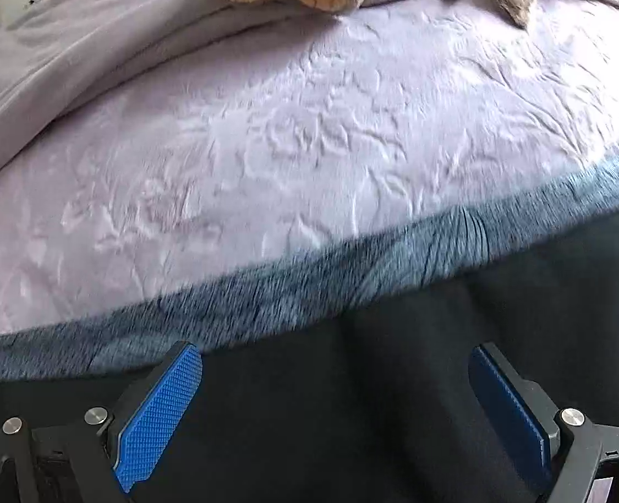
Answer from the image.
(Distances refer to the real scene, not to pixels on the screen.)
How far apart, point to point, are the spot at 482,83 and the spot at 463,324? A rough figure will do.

185 millimetres

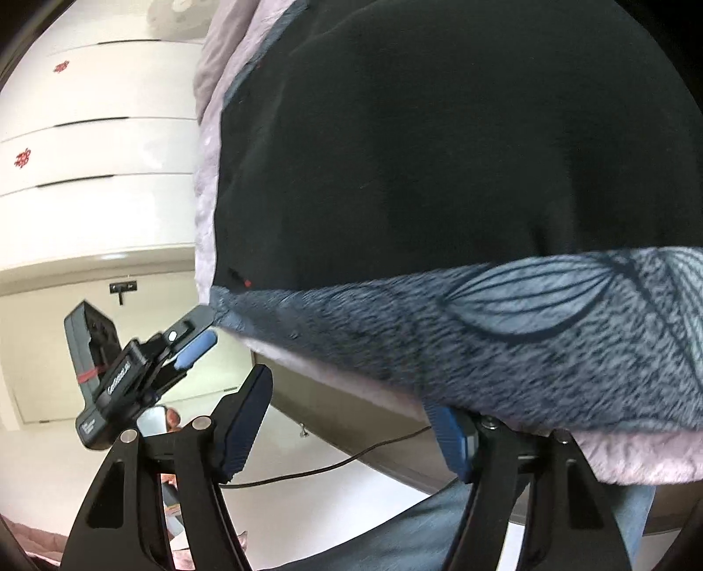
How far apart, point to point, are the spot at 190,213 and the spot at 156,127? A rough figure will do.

521 millimetres

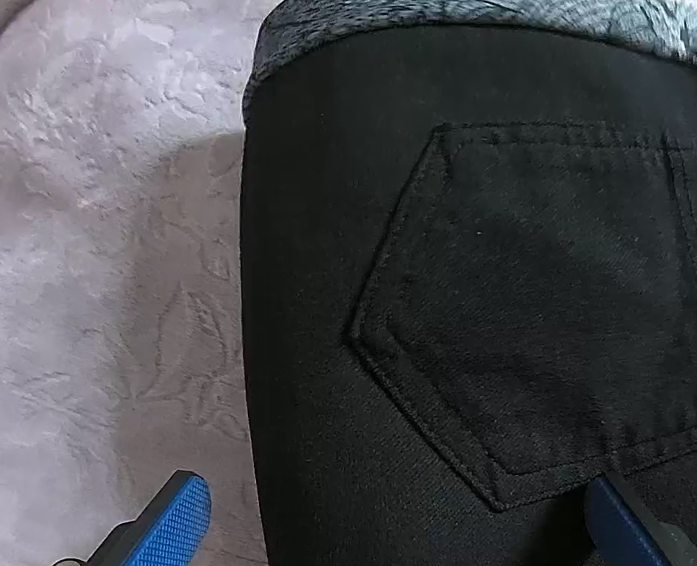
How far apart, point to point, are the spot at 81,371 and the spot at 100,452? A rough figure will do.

35 millimetres

